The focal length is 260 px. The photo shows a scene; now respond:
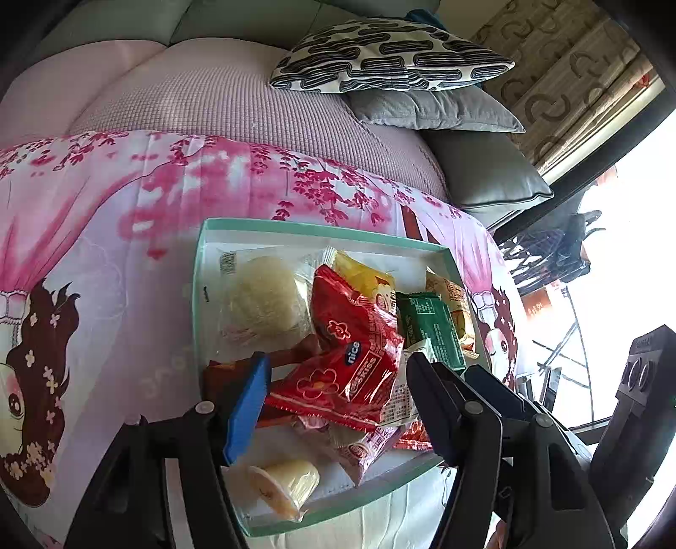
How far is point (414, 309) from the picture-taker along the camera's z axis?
21.0 cm

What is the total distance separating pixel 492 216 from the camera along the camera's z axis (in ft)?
1.79

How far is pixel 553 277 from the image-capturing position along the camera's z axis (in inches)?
35.81

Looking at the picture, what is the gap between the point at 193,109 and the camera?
25.6 cm

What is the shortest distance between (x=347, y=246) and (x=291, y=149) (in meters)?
0.18

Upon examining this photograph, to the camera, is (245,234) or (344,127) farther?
(344,127)

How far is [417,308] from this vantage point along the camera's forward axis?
21.1cm

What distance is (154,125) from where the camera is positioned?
22.6cm

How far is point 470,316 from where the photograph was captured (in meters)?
0.26

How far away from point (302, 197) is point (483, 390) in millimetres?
254

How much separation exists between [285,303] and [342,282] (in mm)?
45

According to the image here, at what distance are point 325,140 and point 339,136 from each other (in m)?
0.03

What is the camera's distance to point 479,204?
48.1 cm

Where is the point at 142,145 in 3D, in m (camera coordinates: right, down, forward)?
(-0.220, -0.164, 0.196)

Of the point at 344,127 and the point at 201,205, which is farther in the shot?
the point at 344,127

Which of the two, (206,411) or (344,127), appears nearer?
(206,411)

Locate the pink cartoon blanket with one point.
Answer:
(106,262)

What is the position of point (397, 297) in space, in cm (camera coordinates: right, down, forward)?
(5.2, 0.5, 22.1)

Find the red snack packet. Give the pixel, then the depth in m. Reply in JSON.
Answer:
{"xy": [347, 359], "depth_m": 0.119}
